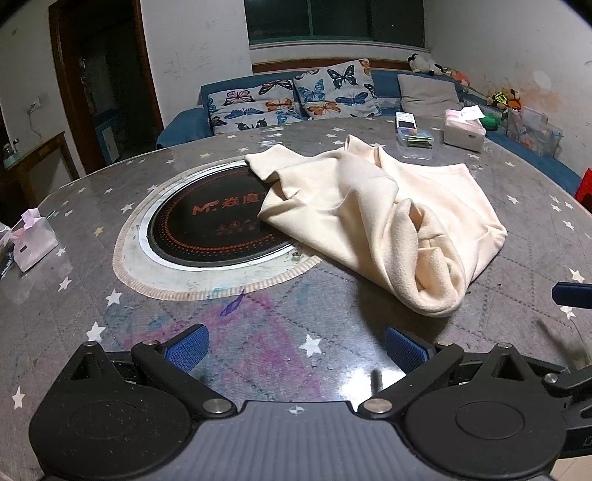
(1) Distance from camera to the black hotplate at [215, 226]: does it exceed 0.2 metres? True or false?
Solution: true
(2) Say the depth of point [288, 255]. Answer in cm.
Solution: 25.8 centimetres
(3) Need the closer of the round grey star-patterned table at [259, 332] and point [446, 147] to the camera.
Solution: the round grey star-patterned table at [259, 332]
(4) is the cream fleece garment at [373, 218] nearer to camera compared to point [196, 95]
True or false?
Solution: true
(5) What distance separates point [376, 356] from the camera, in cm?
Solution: 17.3 centimetres
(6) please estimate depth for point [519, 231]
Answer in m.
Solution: 0.254 metres
